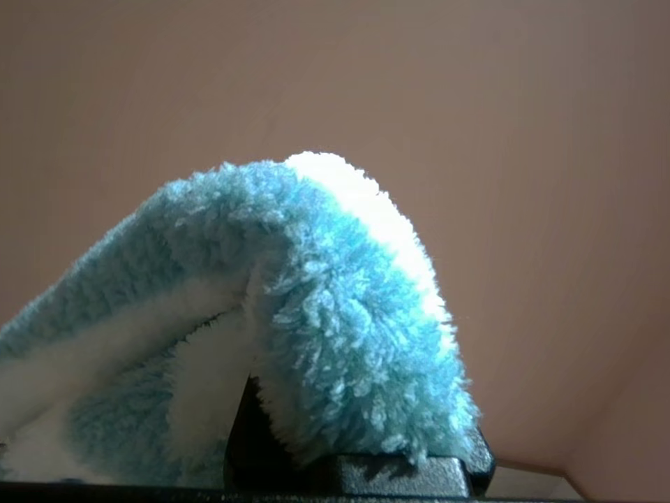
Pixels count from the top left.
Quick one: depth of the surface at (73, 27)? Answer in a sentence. Relative to the camera, the surface at (73, 27) sits at a depth of 39.9 cm.
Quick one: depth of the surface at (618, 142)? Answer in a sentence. Relative to the camera, the surface at (618, 142) sits at a depth of 62.9 cm.
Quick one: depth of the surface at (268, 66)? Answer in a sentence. Relative to the camera, the surface at (268, 66) sits at a depth of 46.2 cm.
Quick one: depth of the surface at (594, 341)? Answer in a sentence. Relative to the camera, the surface at (594, 341) sits at a depth of 80.0 cm.
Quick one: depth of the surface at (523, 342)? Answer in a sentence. Relative to the camera, the surface at (523, 342) sits at a depth of 75.0 cm.
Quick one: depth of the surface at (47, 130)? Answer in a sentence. Relative to the camera, the surface at (47, 130) sits at a depth of 42.6 cm.
